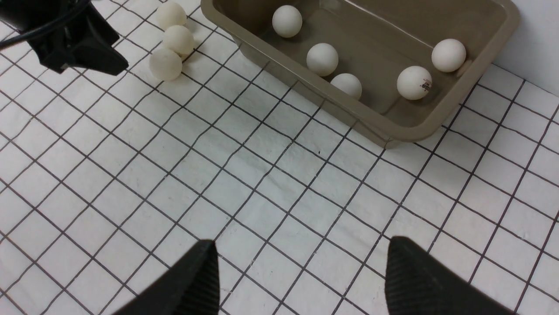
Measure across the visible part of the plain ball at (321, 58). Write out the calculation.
Real size ≈ 4.0 cm
Opposite edges: (308, 50), (336, 67)
Apparent size = √((336 − 308)² + (67 − 50)²) = 33 px
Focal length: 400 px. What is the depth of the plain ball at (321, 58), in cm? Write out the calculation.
Depth = focal length × real size ÷ apparent size = 400 × 4.0 ÷ 33 = 48.5 cm
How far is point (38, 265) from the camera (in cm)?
42.0
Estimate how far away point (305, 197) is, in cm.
44.6
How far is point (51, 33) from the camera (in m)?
0.343
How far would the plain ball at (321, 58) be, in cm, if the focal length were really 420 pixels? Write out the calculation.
Depth = focal length × real size ÷ apparent size = 420 × 4.0 ÷ 33 = 50.9 cm
